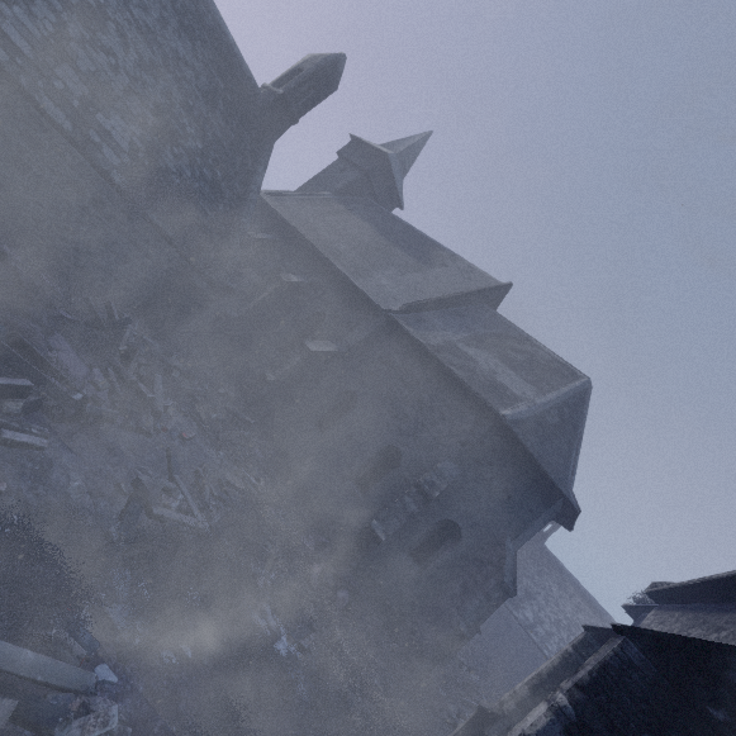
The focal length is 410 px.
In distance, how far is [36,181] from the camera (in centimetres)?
962

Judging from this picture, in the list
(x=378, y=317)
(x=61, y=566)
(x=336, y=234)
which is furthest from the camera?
(x=336, y=234)

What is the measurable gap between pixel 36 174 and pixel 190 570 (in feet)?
32.3

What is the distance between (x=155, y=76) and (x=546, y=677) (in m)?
17.6

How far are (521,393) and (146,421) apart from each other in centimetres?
1160

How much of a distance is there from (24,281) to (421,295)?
1358 cm

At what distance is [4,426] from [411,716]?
10532 millimetres

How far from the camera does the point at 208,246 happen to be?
43.6 feet

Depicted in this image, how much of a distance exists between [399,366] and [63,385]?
1058 cm

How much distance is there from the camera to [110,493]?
6.64 meters

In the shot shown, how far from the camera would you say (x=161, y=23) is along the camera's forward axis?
11964mm

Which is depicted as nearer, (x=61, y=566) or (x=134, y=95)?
(x=61, y=566)

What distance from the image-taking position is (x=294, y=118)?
17306 mm

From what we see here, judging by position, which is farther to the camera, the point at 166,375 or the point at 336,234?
the point at 336,234

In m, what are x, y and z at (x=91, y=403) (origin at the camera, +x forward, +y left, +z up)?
(7.82, 5.37, -0.69)

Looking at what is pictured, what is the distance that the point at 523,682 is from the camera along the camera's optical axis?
777 centimetres

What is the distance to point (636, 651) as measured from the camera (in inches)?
163

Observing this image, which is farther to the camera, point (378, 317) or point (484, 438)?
point (378, 317)

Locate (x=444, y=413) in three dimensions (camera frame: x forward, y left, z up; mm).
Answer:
(13878, -2600, -1547)

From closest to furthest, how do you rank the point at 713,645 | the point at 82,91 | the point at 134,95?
the point at 713,645 < the point at 82,91 < the point at 134,95

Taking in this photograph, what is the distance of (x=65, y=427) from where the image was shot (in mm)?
6861

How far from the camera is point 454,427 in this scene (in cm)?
1353

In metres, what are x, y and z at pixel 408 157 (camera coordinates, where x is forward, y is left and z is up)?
(28.37, -2.86, 14.78)
